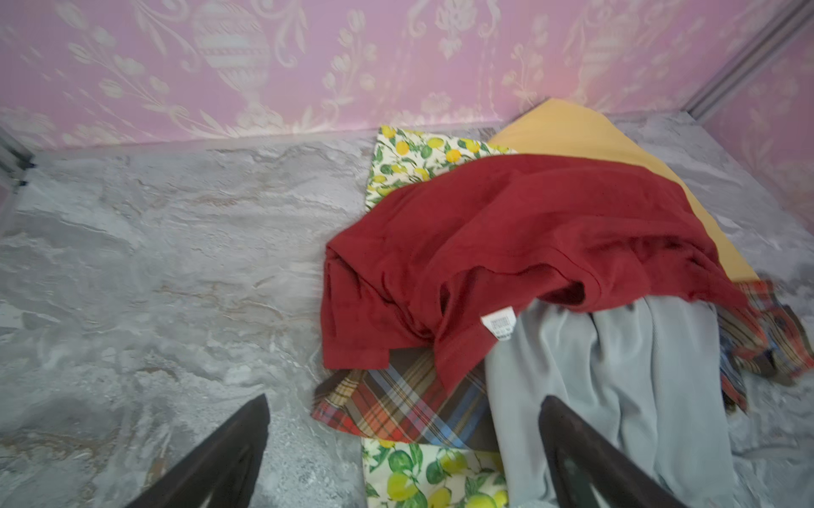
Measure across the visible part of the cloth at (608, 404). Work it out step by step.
Actual size ≈ 20.4 cm
Edges: (492, 409), (720, 400)
Size in pixels = √((720 - 492)² + (409 - 400)²) = 228 px
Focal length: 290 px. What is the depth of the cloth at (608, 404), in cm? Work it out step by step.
Distance = focal length × actual size / size in pixels = 290 × 20.4 / 228 = 25.9 cm
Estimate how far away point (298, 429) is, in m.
0.264
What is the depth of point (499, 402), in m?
0.240
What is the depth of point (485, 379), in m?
0.269
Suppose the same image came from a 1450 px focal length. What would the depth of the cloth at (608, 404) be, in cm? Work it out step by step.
Distance = focal length × actual size / size in pixels = 1450 × 20.4 / 228 = 129.7 cm
